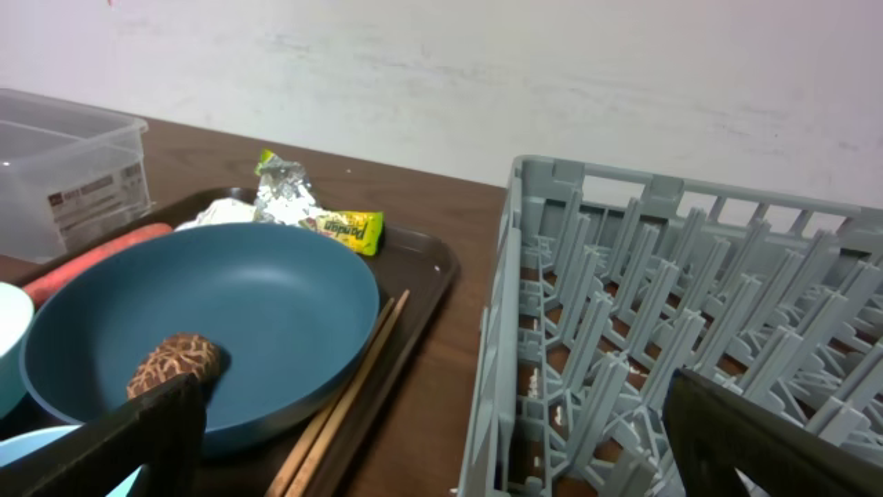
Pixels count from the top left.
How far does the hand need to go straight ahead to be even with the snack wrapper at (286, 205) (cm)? roughly 34.8 cm
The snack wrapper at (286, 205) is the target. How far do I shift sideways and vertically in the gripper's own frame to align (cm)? left 15.2 cm, down 7.6 cm
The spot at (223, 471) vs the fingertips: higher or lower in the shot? lower
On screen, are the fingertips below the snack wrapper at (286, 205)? yes
